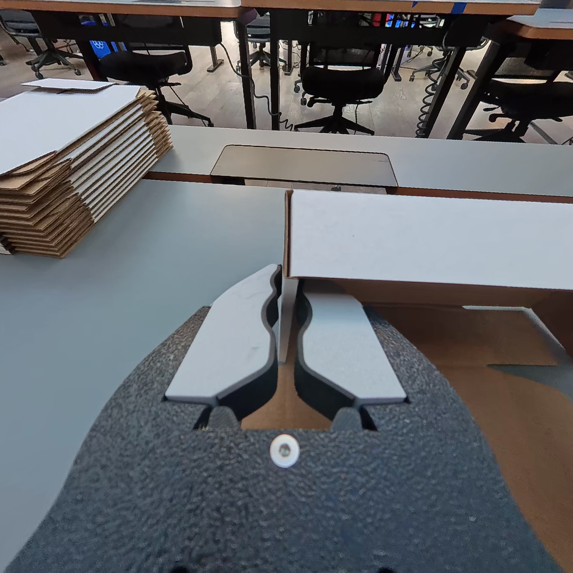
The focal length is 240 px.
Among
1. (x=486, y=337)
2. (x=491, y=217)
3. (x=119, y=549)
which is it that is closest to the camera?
(x=119, y=549)

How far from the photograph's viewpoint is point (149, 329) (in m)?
0.190

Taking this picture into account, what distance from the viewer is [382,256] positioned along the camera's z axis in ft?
0.307

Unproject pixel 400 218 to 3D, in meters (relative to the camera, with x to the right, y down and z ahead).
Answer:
(0.050, -0.029, 0.104)

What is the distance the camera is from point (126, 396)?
2.47 inches

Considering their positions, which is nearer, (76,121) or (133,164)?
(76,121)

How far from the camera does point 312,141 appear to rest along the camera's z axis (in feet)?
1.298

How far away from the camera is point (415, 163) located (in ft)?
1.165

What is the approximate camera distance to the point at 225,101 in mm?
2541

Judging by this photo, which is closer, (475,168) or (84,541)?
(84,541)

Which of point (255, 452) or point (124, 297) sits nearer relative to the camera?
point (255, 452)

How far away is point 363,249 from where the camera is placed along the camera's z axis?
0.095 metres

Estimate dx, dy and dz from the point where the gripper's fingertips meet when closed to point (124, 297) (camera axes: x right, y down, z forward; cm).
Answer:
(-14.0, 2.0, 6.5)

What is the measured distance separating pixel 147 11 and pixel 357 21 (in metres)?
0.963

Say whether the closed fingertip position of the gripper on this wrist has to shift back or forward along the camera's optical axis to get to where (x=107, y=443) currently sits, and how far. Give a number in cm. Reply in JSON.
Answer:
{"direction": "back", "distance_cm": 8.9}

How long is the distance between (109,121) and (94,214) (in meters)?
0.105

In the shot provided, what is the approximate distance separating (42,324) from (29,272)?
6.9 centimetres

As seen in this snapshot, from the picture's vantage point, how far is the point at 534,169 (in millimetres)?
349

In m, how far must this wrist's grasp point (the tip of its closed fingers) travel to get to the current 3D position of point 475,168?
0.380

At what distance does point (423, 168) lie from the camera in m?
0.348

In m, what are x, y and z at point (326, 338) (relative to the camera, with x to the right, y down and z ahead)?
(0.013, 0.017, 0.080)

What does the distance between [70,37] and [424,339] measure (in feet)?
7.172

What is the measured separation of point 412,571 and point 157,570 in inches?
1.50

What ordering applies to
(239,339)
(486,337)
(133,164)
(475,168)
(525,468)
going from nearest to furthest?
(239,339) < (525,468) < (486,337) < (133,164) < (475,168)

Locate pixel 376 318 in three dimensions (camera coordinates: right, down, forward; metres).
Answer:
(0.033, 0.012, 0.088)

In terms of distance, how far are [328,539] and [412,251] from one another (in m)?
0.089

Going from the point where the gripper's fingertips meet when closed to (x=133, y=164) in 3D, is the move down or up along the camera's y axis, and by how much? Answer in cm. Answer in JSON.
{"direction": "up", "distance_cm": 14.2}
